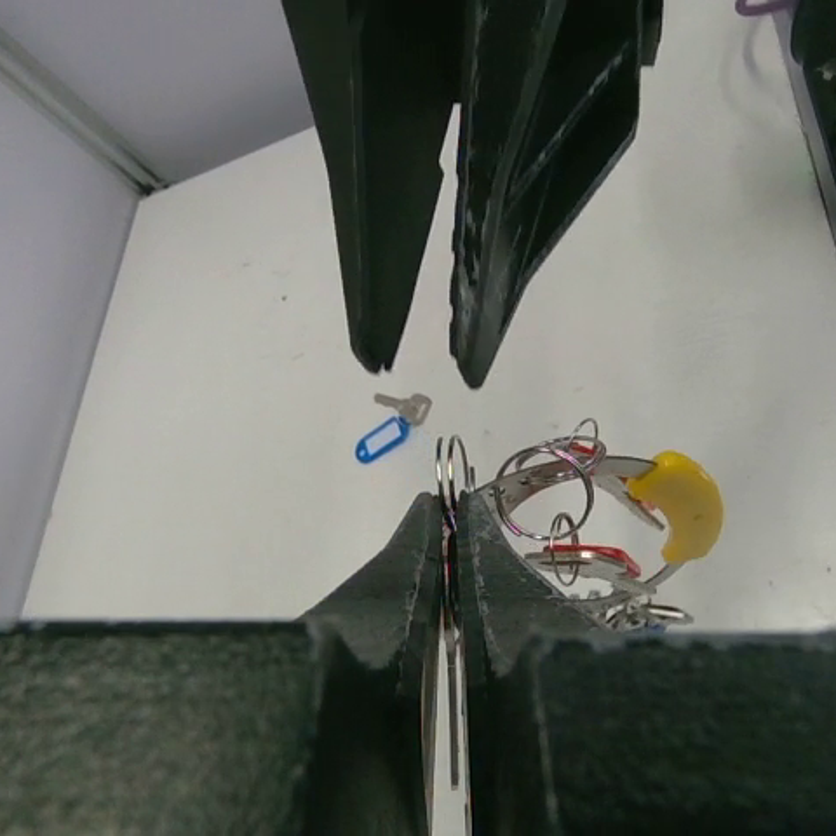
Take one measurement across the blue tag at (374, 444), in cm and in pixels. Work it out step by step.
True size: about 4.7 cm
Endpoints: (355, 457), (406, 424)
Size in pixels = sqrt((406 - 355)^2 + (457 - 424)^2) = 61 px
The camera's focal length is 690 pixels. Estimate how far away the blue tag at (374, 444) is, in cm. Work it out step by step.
Depth = focal length * true size / size in pixels = 690 * 4.7 / 61 = 53.2 cm
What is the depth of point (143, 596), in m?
0.562
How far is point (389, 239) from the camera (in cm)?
14.7
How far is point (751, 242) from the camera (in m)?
0.445
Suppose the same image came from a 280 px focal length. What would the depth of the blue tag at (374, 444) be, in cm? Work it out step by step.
Depth = focal length * true size / size in pixels = 280 * 4.7 / 61 = 21.6 cm
